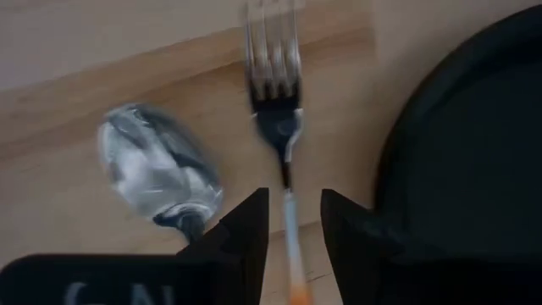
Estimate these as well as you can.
How far must I push the gripper forward so the fingertips line up with the fork @ (x=273, y=62)? Use metres.
0.020 metres

What planar nudge makes the fingers point straight at the fork @ (x=273, y=62)? Use metres.
left: 0.010 metres, then up: 0.053 metres

